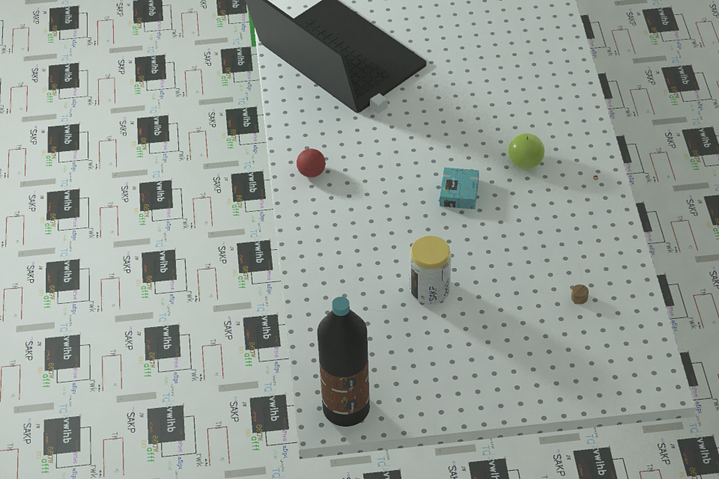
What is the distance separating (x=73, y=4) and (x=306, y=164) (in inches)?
69.91

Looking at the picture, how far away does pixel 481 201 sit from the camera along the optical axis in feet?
11.31

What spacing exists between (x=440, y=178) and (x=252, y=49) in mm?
1492

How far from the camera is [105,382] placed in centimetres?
408.3

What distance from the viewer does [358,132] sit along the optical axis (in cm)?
358.4

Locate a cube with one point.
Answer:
(378, 103)

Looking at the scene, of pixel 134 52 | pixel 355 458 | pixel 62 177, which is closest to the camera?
pixel 355 458

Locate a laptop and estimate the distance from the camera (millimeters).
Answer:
(327, 65), 3545 millimeters

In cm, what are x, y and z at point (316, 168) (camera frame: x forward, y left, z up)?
(346.5, 8.9, 14.6)

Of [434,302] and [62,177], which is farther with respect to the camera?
[62,177]

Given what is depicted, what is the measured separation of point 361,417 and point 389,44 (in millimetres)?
1005

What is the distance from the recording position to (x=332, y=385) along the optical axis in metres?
3.00

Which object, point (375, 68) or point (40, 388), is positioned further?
point (40, 388)

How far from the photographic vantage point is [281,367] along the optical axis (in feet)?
13.45

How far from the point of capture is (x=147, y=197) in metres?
4.47

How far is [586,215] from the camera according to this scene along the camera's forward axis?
3.41 meters

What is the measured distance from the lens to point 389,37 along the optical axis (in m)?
3.76

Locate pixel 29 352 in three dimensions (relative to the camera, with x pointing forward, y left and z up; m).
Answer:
(4.147, 0.815, -0.280)

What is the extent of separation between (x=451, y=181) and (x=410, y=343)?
0.40 m
